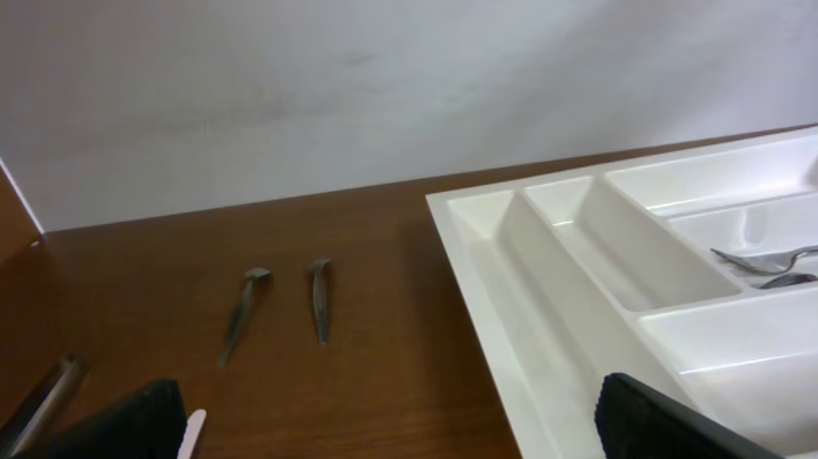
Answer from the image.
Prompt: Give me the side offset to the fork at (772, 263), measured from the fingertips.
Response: Right by 31.2cm.

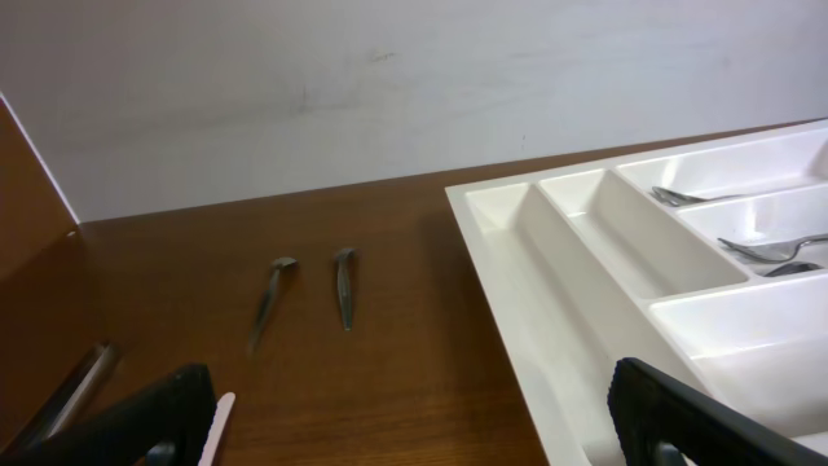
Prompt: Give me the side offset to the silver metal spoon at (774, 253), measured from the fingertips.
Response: Right by 30.9cm.

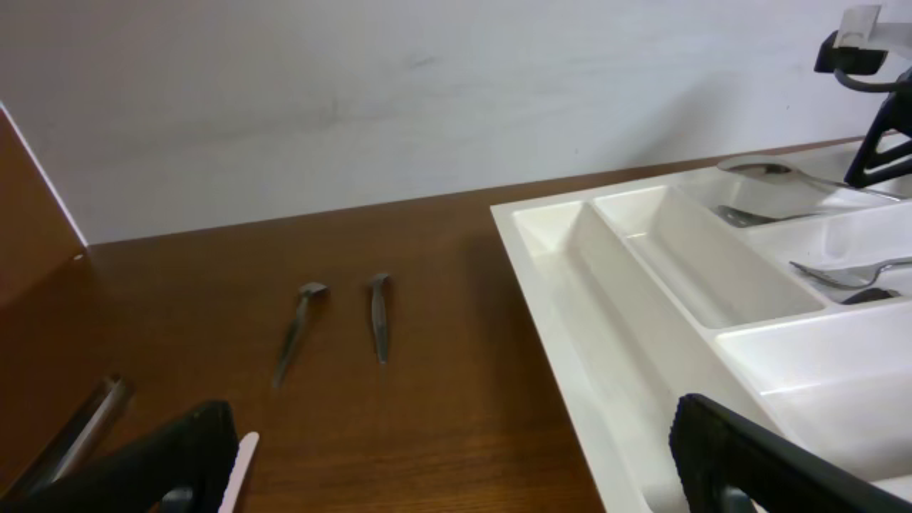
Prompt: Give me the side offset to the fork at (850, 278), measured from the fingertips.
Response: Right by 30.7cm.

